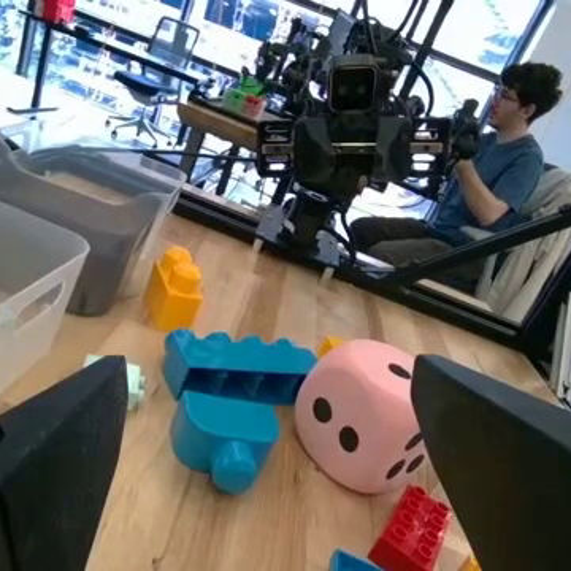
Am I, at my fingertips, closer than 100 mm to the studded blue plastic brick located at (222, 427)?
no

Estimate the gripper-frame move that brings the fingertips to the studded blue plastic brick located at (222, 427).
left 16 mm, down 132 mm and forward 172 mm

